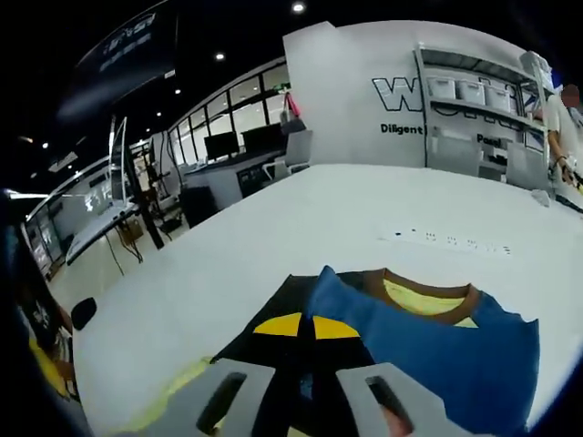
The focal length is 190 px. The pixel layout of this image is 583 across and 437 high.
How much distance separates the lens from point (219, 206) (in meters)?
2.236

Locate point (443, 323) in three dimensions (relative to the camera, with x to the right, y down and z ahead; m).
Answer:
(0.144, 0.098, 0.140)

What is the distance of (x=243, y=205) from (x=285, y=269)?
351 mm

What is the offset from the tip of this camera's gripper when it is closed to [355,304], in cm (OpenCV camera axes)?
(3.9, 1.7, 4.0)

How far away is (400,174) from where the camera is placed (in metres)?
0.636

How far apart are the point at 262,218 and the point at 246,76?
4078mm

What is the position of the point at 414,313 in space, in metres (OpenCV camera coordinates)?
(0.117, 0.089, 0.162)

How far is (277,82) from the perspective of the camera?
279.9 cm

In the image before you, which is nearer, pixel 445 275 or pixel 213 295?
pixel 445 275

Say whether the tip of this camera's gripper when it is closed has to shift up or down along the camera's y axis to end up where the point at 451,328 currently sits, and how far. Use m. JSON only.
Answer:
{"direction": "down", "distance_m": 0.036}

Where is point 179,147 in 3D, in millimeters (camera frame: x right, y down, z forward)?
(-3839, -2549, 4734)

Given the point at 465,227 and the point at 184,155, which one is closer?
the point at 465,227

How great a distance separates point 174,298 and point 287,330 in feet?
0.814

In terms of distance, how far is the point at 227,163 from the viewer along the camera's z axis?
2.107 m

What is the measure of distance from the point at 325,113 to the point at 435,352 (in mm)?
2671

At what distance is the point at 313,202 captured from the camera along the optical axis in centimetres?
48.5

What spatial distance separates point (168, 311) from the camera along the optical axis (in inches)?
8.19

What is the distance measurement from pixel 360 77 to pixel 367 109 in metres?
0.456

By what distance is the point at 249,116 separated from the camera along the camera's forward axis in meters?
3.425

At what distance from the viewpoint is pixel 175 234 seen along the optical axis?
8.064 feet

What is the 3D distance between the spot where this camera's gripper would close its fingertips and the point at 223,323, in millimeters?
135

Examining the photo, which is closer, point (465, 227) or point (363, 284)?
point (363, 284)

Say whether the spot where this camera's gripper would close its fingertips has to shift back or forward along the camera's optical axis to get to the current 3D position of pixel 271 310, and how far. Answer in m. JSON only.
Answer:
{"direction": "forward", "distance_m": 0.071}

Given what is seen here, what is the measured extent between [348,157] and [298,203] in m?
2.190

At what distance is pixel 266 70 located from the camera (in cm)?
272.8

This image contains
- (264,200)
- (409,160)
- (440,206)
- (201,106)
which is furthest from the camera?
(201,106)

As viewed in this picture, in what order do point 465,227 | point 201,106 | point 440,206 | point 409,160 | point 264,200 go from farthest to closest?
point 201,106 → point 409,160 → point 264,200 → point 440,206 → point 465,227
